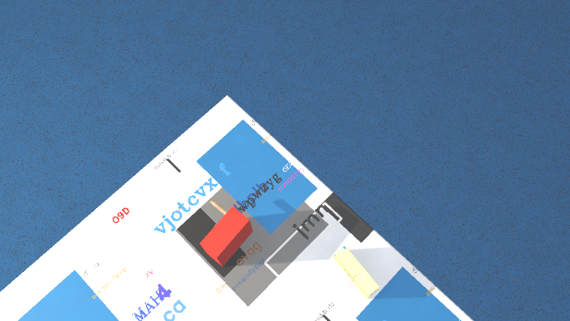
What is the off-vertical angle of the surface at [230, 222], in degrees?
90

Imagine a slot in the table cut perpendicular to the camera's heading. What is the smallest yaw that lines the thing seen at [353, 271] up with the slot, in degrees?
52

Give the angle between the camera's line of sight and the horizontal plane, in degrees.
69

